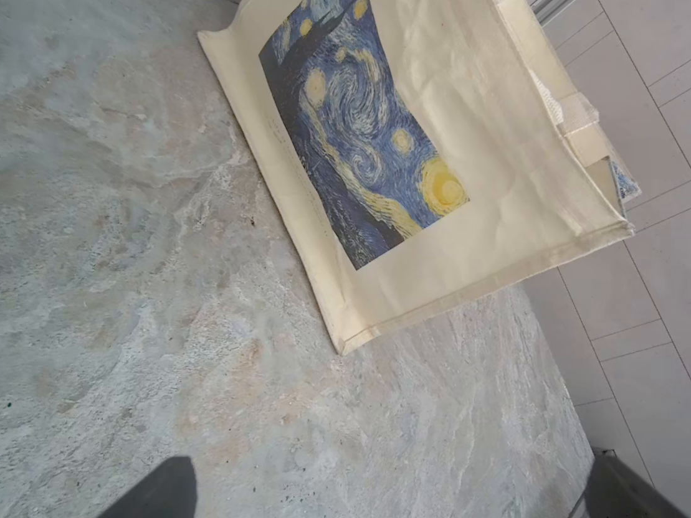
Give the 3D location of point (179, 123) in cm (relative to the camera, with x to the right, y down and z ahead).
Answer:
(-15.2, -11.9, 40.4)

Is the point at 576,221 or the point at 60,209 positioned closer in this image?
the point at 576,221

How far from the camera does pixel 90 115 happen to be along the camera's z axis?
0.358 meters

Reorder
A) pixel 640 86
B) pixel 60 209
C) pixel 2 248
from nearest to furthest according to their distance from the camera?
pixel 2 248 → pixel 60 209 → pixel 640 86

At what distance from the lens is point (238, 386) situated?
35.0 centimetres

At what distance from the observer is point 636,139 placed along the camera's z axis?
62.0cm

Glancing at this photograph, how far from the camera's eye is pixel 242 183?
16.62 inches

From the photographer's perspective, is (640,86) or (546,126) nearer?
(546,126)

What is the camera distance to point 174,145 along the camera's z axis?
39.4 centimetres

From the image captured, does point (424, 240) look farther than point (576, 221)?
Yes

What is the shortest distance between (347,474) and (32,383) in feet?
0.784

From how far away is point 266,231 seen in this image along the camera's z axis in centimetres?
41.9

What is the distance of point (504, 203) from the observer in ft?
0.873

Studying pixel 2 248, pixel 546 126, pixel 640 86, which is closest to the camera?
pixel 546 126

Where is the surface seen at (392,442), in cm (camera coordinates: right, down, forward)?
(4.9, 16.8, 41.9)

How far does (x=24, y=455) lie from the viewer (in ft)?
0.866

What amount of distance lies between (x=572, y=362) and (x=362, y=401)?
0.510 metres

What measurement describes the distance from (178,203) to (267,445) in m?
0.201

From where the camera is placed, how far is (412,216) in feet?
1.065

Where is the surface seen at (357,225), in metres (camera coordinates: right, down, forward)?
(0.012, -0.028, 0.367)

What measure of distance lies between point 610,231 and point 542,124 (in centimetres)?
7.3
